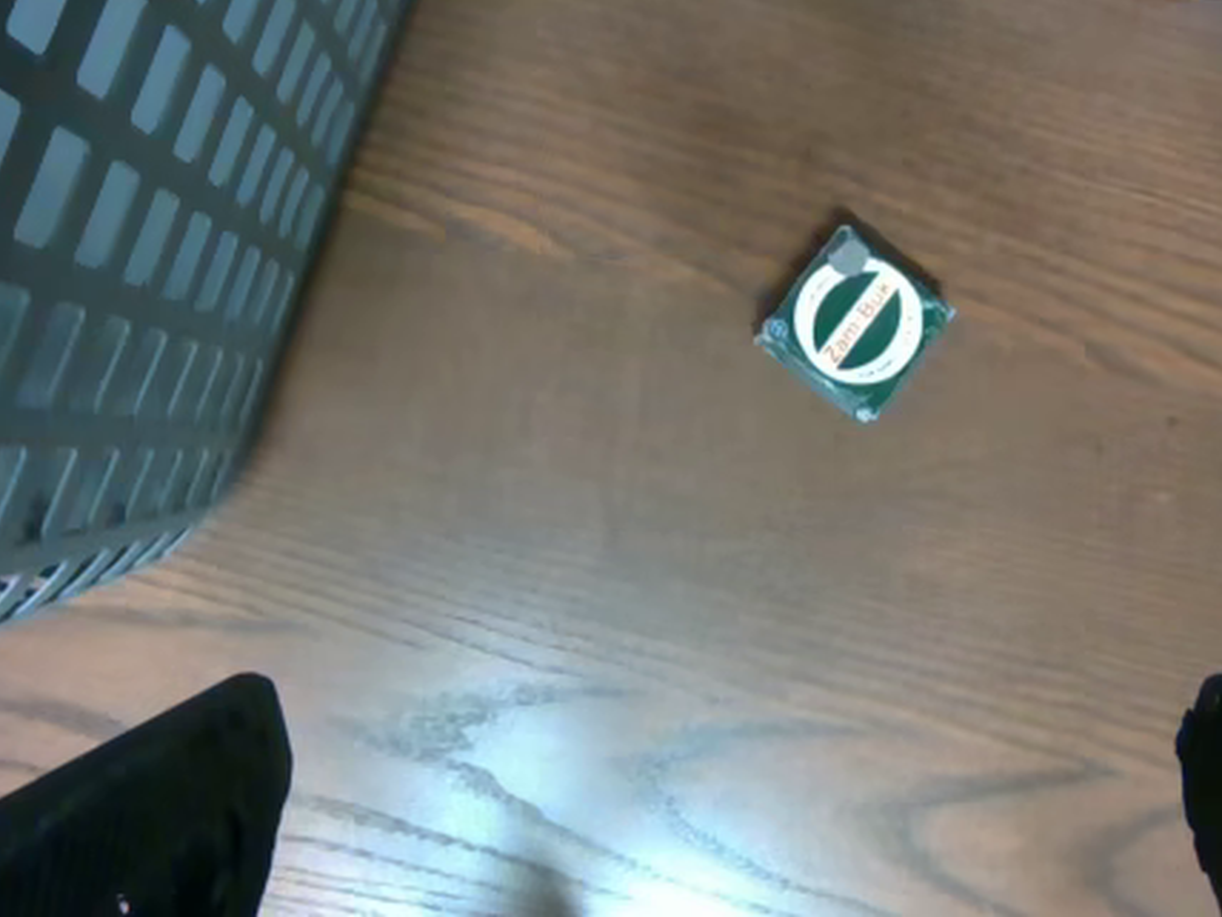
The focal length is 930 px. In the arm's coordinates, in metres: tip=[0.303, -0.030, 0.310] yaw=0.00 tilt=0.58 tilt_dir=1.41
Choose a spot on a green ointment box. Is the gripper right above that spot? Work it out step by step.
Green ointment box: at (863, 315)
Spot straight below the gripper: (647, 558)
Error right in the picture ≈ 0.091 m
Error up in the picture ≈ 0.107 m
Picture right, in the arm's axes = (cos(yaw), sin(yaw)) = (cos(0.00), sin(0.00)) = (1.000, 0.000)
Picture up, in the arm's axes = (-sin(yaw), cos(yaw)) = (0.000, 1.000)
Move = error right * picture right + error up * picture up = 0.091 * (1.000, 0.000) + 0.107 * (0.000, 1.000) = (0.091, 0.107) m
Goal = tip + move = (0.303, -0.030) + (0.091, 0.107) = (0.394, 0.077) m
Length of the move = sqrt(0.091^2 + 0.107^2) = 0.140 m
Lined up (within 0.02 m)? 0.140 >= 0.02, so no
